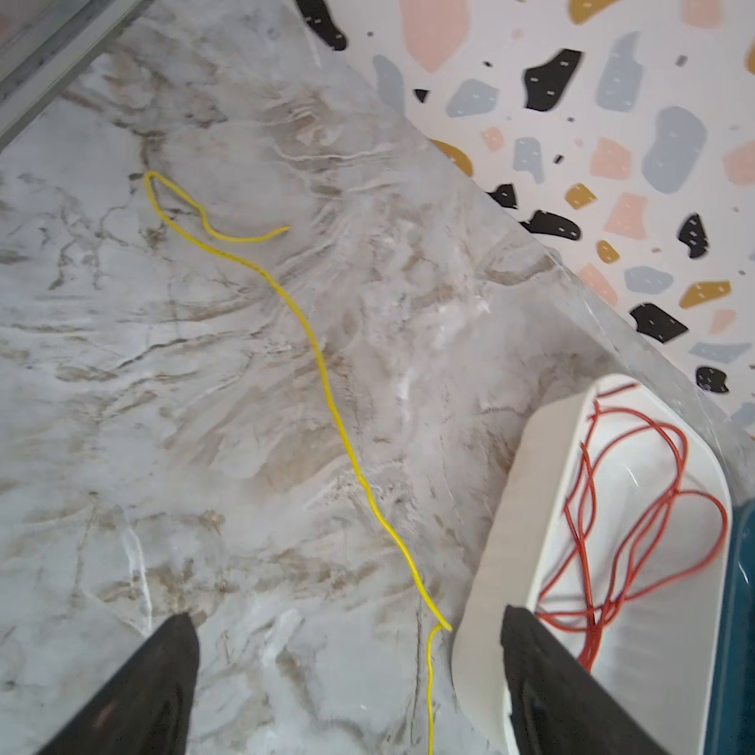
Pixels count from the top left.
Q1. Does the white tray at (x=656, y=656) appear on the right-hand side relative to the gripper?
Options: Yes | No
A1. Yes

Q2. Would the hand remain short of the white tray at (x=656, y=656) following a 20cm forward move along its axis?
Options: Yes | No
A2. No

